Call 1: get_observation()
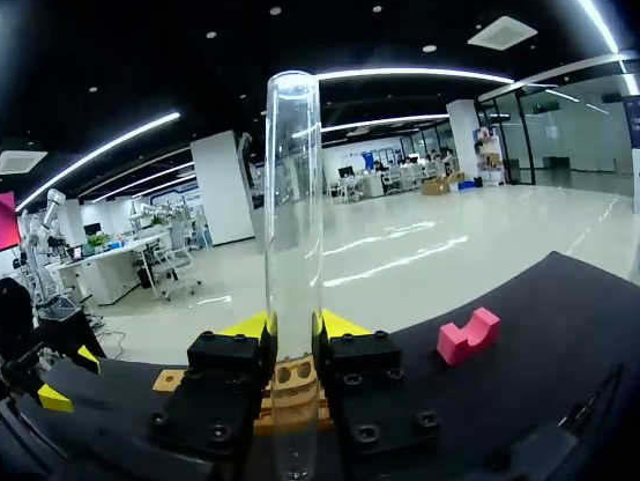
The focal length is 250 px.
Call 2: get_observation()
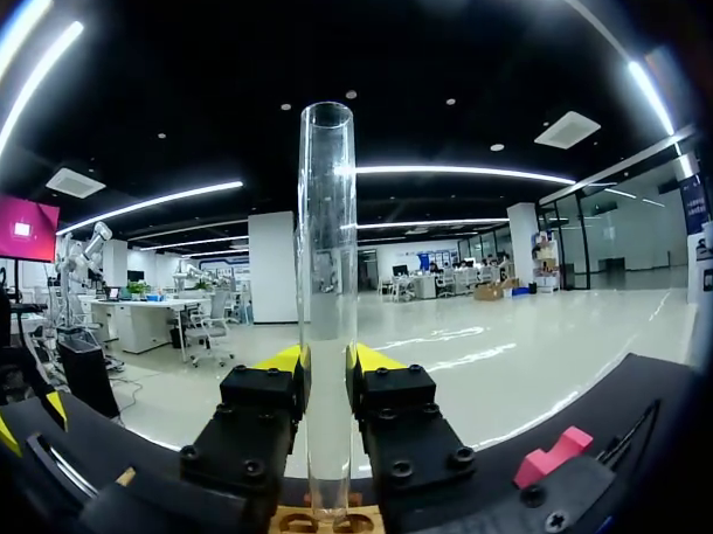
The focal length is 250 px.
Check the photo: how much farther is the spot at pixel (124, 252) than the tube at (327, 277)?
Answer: 432.3 cm
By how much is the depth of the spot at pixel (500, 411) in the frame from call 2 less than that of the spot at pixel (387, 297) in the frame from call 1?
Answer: 67.6 cm
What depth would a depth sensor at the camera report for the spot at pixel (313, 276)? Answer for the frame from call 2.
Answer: 9.8 cm
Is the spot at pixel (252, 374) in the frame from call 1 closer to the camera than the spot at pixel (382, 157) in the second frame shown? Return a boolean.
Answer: true
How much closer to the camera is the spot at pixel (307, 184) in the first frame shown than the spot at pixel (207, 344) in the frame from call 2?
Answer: 241.6 cm
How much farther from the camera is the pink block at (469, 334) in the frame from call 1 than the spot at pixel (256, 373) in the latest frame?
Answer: 17.2 cm
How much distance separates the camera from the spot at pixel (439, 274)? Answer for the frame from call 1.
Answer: 212.1 cm
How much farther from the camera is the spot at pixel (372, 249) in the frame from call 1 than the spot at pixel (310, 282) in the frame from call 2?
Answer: 302.1 cm
